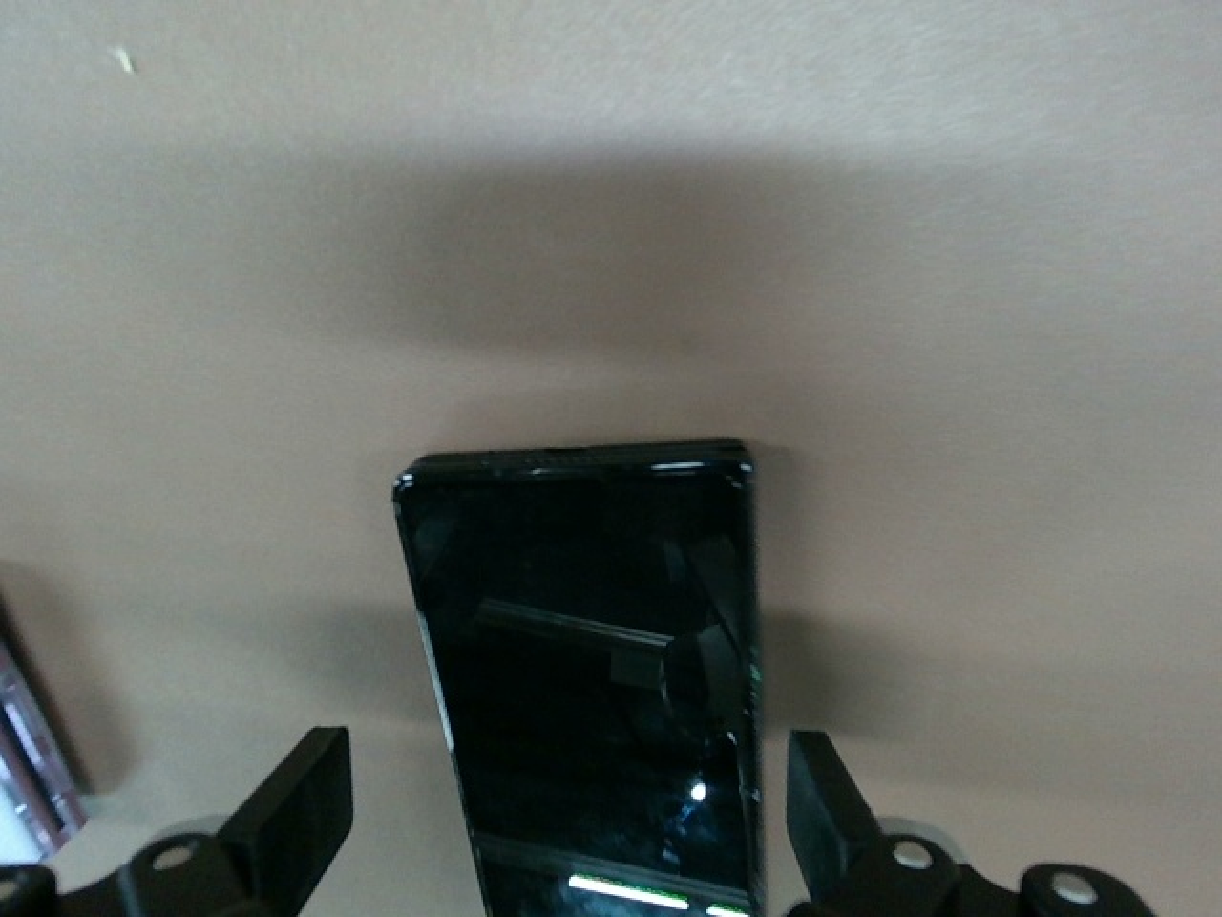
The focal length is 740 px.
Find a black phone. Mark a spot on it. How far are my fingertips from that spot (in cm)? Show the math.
Where the fingertips would meet: pixel (570, 746), depth ~ 16.4 cm
Black phone: pixel (583, 577), depth ~ 14.4 cm
Ahead = object depth - fingertip depth = 14.4 - 16.4 = -2.0 cm
Right of the fingertips ~ 0.4 cm
Down from the fingertips ~ -4.1 cm
Total distance = sqrt(ahead**2 + right**2 + down**2) = sqrt((-2.0)**2 + 0.4**2 + (-4.1)**2) = 4.6 cm
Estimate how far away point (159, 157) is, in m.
0.13
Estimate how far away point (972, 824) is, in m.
0.17
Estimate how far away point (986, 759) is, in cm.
16.7
